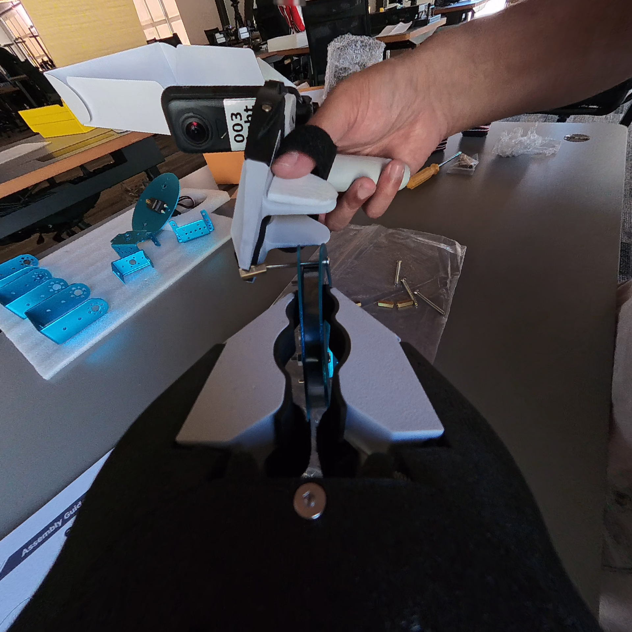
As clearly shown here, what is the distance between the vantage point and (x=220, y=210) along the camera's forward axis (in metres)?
0.47

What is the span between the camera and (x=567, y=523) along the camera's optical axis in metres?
0.15

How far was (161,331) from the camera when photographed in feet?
0.98

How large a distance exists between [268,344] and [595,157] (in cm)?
59.5

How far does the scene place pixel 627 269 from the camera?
1173mm

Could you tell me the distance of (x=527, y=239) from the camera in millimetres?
308

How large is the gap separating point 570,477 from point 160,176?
2.010 ft

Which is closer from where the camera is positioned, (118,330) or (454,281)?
(454,281)

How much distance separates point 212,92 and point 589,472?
0.37 metres

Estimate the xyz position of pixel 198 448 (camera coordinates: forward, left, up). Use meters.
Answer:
(0.062, 0.027, -0.031)

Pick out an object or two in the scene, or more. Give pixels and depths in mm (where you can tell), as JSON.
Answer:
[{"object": "small brass standoff", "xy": [253, 272], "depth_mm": 154}, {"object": "blue round plate assembly", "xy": [309, 336], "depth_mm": 124}, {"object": "white foam tray", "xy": [171, 270], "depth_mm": 366}, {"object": "thin screw", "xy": [283, 266], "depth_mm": 181}, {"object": "orange-handled screwdriver", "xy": [424, 175]}]

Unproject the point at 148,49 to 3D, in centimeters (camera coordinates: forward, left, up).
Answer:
(65.8, 41.6, 66.1)

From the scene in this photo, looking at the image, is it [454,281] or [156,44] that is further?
[156,44]

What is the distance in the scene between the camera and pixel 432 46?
0.615 feet

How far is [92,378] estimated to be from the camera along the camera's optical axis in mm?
268

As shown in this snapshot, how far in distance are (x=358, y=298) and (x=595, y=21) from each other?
0.864ft

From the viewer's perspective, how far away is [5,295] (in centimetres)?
35.6

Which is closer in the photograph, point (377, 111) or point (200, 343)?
point (377, 111)
